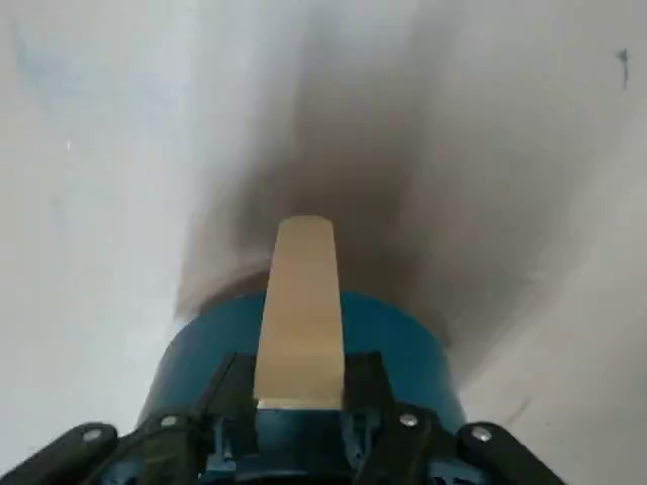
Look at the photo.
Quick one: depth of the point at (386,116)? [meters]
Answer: Its depth is about 0.219 m.
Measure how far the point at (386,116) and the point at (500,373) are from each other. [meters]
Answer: Around 0.251 m, point to point.
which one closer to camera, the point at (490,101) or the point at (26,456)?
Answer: It's the point at (490,101).
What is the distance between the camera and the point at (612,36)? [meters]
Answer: 0.200 m from the camera.
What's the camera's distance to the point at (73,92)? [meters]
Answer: The point at (73,92) sits about 0.206 m away.
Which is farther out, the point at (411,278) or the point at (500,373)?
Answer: the point at (500,373)
